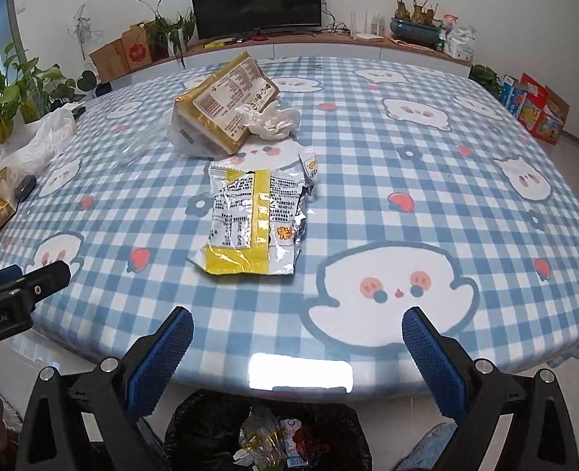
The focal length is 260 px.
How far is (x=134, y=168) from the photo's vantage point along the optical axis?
0.271 meters

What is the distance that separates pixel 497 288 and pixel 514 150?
0.862 ft

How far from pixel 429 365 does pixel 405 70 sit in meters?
0.572

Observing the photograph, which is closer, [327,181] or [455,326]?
[455,326]

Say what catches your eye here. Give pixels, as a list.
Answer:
- trash bin (192, 463)

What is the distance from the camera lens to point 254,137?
28.0 cm

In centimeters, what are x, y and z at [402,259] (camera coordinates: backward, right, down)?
(-17.6, 8.2, 1.7)

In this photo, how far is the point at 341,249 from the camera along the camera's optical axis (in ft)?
0.607

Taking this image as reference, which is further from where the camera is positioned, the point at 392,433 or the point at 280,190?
the point at 392,433

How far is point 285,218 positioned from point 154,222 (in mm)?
122

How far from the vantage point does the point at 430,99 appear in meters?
0.344

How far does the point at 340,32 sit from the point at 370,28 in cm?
18.8

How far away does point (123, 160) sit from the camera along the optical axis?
287 mm

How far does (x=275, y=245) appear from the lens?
17.9 centimetres

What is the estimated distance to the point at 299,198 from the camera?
0.201 metres

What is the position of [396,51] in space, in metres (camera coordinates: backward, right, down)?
(-1.063, 0.565, -0.994)

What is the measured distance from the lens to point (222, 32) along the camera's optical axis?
1.159 metres

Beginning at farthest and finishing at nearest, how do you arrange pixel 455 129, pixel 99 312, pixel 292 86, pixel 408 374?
pixel 292 86, pixel 455 129, pixel 99 312, pixel 408 374
